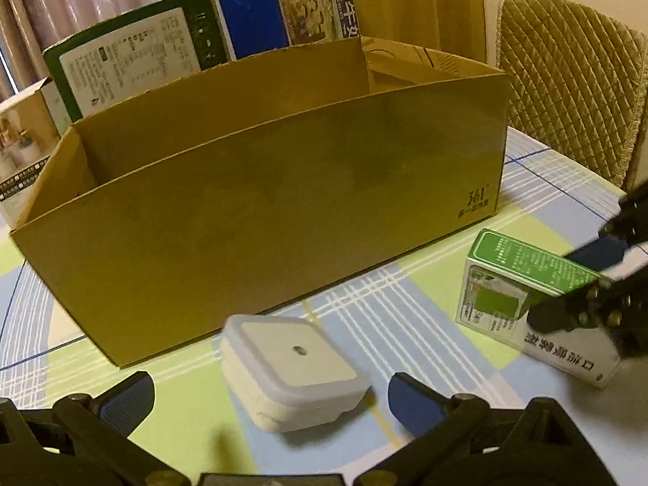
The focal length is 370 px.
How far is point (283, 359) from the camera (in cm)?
16.8
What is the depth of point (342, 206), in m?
0.215
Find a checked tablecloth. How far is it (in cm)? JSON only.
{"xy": [37, 319], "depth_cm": 30.9}
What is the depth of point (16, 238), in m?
0.159
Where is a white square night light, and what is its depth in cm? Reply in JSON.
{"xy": [294, 377], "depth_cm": 15.9}
